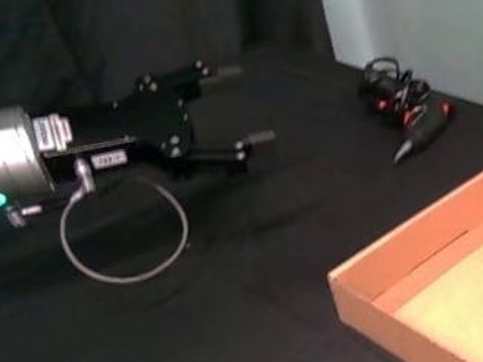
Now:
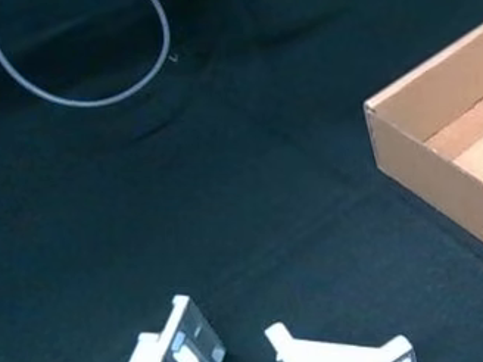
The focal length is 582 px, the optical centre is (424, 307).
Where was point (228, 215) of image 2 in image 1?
[226, 357]
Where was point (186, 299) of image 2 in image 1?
out of view
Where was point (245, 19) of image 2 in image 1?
[241, 213]
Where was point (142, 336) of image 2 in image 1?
out of view
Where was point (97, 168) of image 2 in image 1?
[125, 326]
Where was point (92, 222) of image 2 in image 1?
out of view
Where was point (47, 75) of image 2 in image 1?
[88, 259]
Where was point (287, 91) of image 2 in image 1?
[273, 265]
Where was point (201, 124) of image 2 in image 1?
[206, 291]
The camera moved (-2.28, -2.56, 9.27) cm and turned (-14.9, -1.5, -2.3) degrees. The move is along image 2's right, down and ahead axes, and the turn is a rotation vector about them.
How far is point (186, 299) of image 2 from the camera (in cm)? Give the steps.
In image 1: out of view, so can't triangulate
Estimated depth ≈ 21.2 cm
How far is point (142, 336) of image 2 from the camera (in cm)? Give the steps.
In image 1: out of view, so can't triangulate
Estimated depth ≈ 24.6 cm
